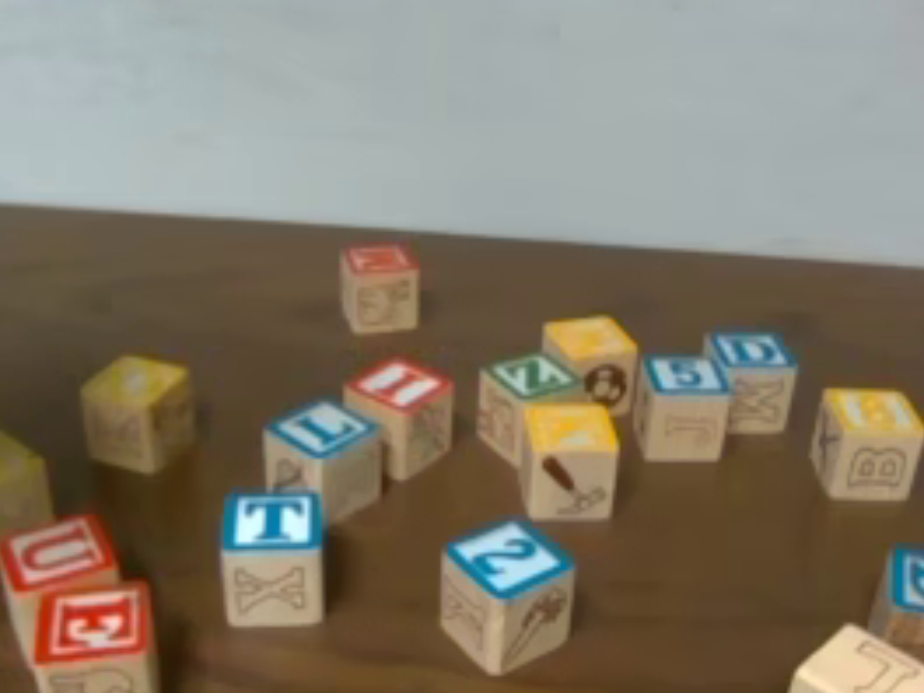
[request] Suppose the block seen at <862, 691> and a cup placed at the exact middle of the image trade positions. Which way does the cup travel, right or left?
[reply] right
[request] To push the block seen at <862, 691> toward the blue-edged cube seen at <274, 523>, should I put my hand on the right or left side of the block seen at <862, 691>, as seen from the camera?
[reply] right
